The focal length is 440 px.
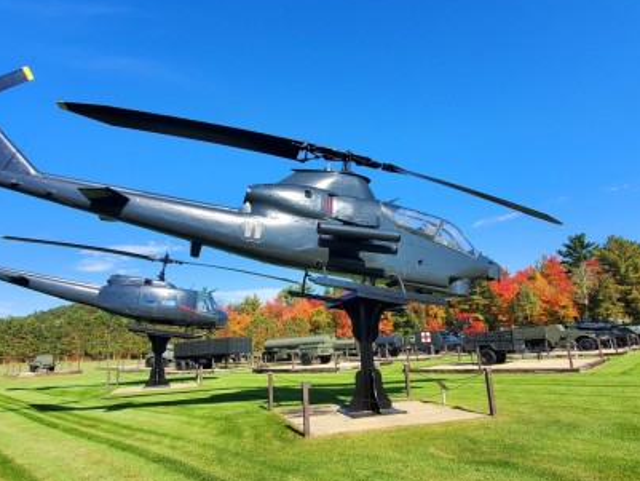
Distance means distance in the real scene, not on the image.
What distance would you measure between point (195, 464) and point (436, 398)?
8.36 meters

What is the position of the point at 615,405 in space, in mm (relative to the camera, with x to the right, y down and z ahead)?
(7140, 3983, 10691)

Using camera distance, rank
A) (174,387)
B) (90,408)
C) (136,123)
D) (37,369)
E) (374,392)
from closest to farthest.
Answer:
(136,123), (374,392), (90,408), (174,387), (37,369)

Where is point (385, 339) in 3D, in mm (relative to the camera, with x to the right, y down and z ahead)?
(6536, 9941, 44175)

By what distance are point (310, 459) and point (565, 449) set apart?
4.10 m

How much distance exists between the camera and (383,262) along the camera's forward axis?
12.4 m

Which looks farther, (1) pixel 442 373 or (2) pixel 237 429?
(1) pixel 442 373

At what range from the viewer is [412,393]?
14945 mm

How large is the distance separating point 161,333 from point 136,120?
1780 cm

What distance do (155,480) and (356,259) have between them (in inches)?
285

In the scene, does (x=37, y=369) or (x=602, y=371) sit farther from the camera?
(x=37, y=369)

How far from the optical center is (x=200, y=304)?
25.7 m

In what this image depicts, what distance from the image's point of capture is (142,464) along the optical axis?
733 centimetres

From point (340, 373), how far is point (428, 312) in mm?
44220

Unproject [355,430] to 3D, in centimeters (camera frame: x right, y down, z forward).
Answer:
(73, 397, 920)

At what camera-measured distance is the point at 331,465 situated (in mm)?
6876

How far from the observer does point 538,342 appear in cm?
2746

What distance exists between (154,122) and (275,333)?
68742mm

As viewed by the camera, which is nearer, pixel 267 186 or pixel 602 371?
pixel 267 186

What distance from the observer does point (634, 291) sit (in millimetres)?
57861

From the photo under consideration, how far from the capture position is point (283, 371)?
31995 millimetres

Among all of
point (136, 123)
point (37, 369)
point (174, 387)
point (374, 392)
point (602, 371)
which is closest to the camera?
point (136, 123)

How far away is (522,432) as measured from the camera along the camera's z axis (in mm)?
8344
